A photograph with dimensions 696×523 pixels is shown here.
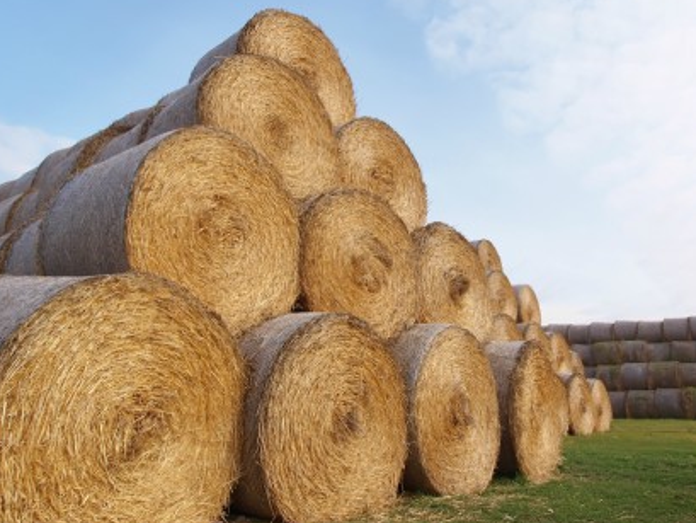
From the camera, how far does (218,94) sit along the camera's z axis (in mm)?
6354

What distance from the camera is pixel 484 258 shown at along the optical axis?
12.5m

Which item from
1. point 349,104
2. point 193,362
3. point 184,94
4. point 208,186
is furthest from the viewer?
point 349,104

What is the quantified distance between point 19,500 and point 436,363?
341 cm

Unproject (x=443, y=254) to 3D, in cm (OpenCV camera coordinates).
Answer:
(109, -8, 815)

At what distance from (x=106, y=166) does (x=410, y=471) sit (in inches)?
132

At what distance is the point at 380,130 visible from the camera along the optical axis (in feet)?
26.8

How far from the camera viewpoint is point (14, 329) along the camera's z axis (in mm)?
3728

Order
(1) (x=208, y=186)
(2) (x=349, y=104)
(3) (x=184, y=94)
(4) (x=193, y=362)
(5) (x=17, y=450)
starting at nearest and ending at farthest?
(5) (x=17, y=450) → (4) (x=193, y=362) → (1) (x=208, y=186) → (3) (x=184, y=94) → (2) (x=349, y=104)

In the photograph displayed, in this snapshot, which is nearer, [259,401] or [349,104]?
[259,401]

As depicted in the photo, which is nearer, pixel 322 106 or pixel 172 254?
pixel 172 254

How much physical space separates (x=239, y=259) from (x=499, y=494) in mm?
2932

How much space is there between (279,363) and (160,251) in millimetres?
1131

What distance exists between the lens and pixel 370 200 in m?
6.56

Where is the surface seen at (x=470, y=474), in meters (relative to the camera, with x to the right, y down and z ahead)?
(1.07, 1.84, 6.29)

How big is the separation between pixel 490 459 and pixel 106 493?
145 inches

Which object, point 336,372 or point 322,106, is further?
point 322,106

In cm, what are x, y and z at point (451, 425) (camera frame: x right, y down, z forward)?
(89, 139, 617)

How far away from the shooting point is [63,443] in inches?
149

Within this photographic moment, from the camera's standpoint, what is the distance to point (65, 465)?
12.4 feet

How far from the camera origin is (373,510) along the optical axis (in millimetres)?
5251

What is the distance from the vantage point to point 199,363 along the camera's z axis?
4.47 metres

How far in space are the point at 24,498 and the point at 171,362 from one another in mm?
997
